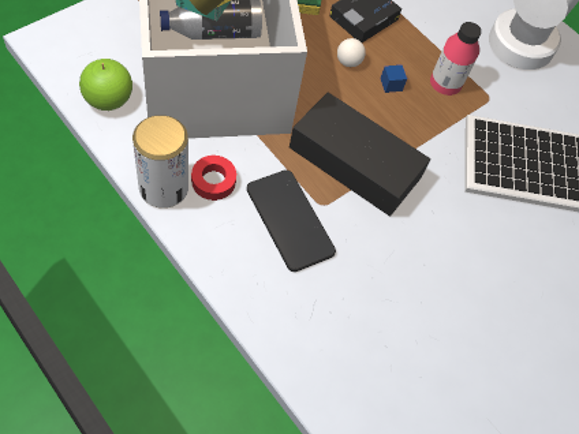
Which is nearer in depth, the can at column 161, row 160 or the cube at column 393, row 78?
The can
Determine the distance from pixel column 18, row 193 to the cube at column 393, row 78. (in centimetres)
123.5 cm
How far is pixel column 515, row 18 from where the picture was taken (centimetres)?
110.0 cm
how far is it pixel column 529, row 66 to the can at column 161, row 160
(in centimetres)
62.1 cm
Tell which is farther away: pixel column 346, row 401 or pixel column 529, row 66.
Pixel column 529, row 66
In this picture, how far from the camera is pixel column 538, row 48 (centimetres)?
110.5 cm
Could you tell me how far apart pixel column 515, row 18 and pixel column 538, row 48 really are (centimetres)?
5.9 cm
